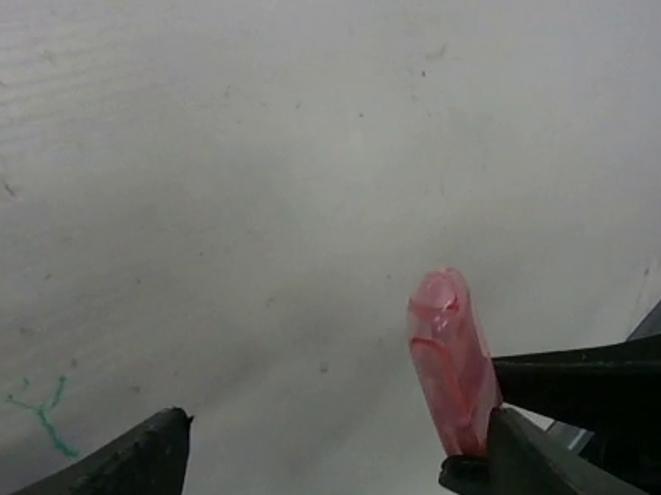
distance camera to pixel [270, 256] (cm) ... 23
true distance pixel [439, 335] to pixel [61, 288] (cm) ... 11
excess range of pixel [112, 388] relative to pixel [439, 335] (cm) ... 6
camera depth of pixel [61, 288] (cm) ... 18
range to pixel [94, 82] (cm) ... 19
